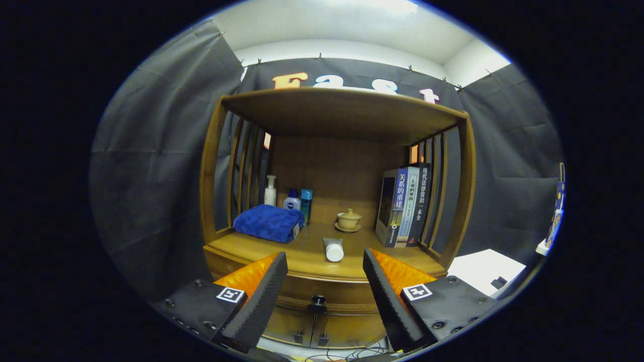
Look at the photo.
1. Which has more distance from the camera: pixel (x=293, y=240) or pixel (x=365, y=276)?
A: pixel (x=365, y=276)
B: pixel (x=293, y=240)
B
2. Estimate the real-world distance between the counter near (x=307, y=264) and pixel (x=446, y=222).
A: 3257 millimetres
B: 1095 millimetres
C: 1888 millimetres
B
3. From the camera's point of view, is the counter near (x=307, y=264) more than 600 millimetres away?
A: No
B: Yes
A
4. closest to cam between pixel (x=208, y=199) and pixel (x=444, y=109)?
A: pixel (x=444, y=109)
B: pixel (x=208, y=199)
A
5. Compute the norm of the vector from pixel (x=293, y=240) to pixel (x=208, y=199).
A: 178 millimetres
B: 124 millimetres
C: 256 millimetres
C
